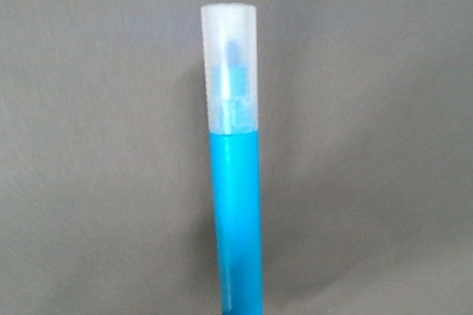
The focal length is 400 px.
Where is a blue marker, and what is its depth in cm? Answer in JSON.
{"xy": [229, 22], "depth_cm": 10.6}
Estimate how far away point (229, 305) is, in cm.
14.0
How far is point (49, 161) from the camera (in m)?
0.152
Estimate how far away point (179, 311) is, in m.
0.189
